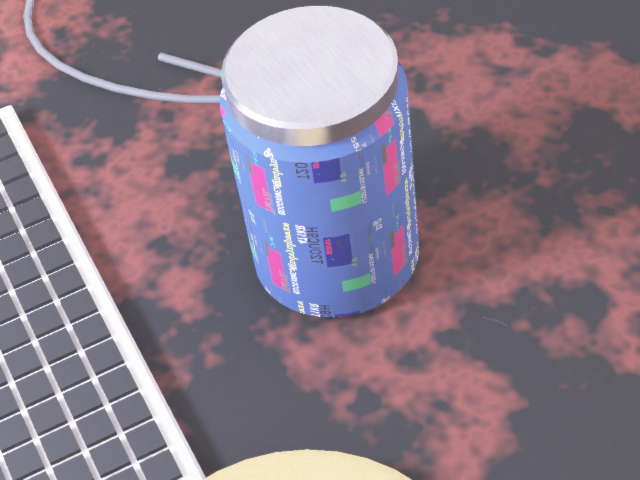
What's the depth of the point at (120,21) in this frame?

I'd say 0.894 metres.

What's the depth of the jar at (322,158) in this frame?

I'd say 0.627 metres.

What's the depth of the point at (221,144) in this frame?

I'd say 0.814 metres.

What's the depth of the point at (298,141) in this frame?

I'd say 0.622 metres.

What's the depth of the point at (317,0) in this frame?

I'd say 0.888 metres.

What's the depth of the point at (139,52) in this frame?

I'd say 0.873 metres.

